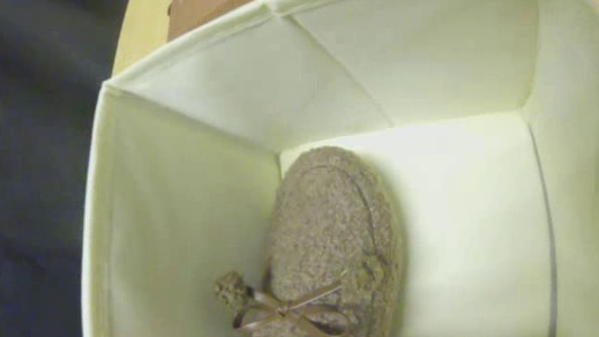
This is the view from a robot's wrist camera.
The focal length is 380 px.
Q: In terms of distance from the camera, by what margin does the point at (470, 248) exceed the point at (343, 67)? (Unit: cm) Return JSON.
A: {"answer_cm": 2.7}
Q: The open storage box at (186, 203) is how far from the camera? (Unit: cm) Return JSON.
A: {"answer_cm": 19.5}
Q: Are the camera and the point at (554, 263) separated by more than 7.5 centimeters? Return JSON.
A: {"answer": true}
